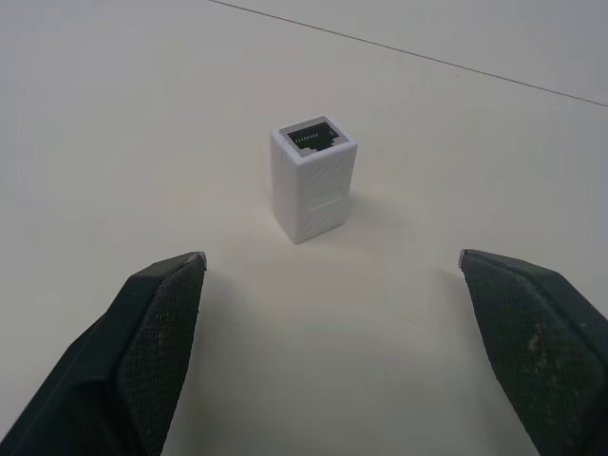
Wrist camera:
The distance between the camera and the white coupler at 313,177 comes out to 0.10 m.
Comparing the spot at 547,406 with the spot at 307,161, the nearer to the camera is the spot at 547,406.
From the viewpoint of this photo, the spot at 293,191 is 0.10 m away.
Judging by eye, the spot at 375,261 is 0.12 m from the camera.
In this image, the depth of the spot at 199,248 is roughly 0.12 m.
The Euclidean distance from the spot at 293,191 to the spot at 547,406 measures 0.07 m.
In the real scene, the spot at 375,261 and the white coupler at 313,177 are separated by 0.03 m, point to point.
